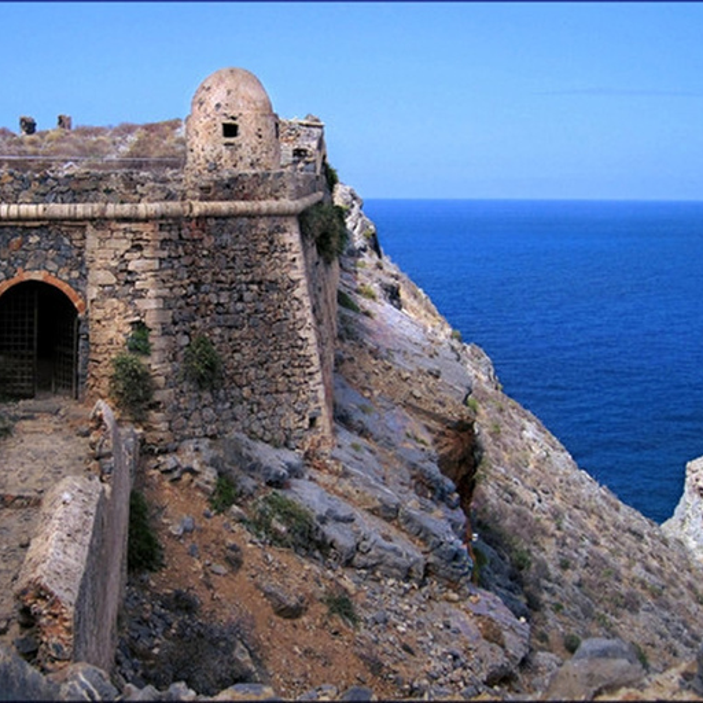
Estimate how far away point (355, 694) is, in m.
7.38
